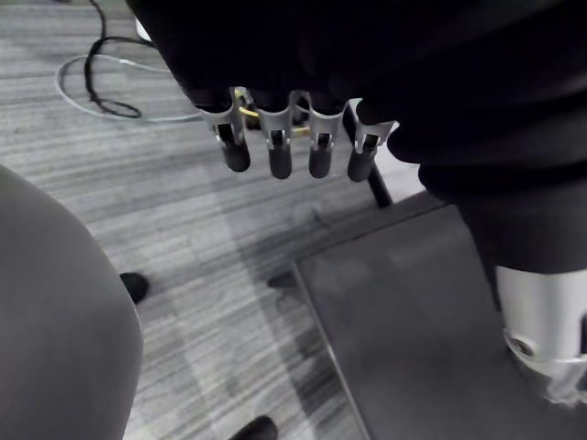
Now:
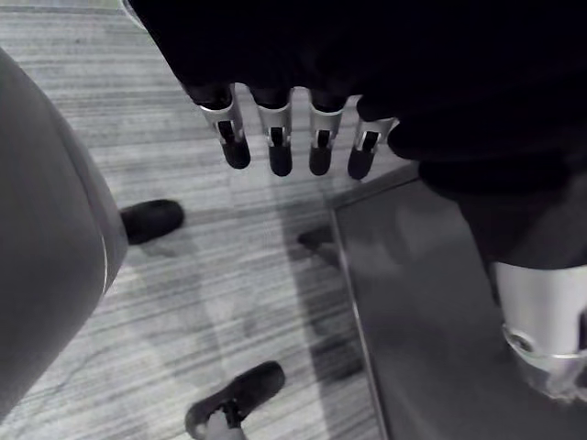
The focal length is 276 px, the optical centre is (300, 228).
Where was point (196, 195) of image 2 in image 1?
[158, 262]
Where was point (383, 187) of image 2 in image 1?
[330, 242]
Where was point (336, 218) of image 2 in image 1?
[298, 269]
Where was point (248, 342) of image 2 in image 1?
[233, 402]
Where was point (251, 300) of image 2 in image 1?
[230, 357]
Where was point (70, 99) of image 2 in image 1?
hidden
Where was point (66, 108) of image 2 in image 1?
hidden
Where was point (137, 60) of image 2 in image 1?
[80, 140]
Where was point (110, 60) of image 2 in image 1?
[52, 145]
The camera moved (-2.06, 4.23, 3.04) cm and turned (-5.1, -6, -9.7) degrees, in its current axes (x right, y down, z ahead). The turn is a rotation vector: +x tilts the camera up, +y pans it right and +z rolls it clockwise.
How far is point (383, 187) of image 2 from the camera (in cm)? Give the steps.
Match in image 1: (330, 242)
Lens distortion: small
Without the rotation = (330, 242) rotated by (5.1, 6, 9.7) degrees = (359, 225)
Disparity in y = 225 - 187 = 38 px
Pixels from centre = 225 - 228 = -3 px
Depth = (focal length * move down - pixels from centre * move ahead) / disparity = (276 * 4.23 - (-3) * 3.04) / 38 = (1167.48 - (-9.12)) / 38 = 1176.6 / 38 = 31.0 cm
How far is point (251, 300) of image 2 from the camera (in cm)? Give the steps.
Match in image 1: (230, 357)
Lens distortion: small
Without the rotation = (230, 357) rotated by (5.1, 6, 9.7) degrees = (244, 315)
Disparity in y = 315 - 300 = 15 px
Pixels from centre = 315 - 228 = 87 px
Depth = (focal length * move down - pixels from centre * move ahead) / disparity = (276 * 4.23 - 87 * 3.04) / 15 = (1167.48 - 264.48) / 15 = 903 / 15 = 60.2 cm
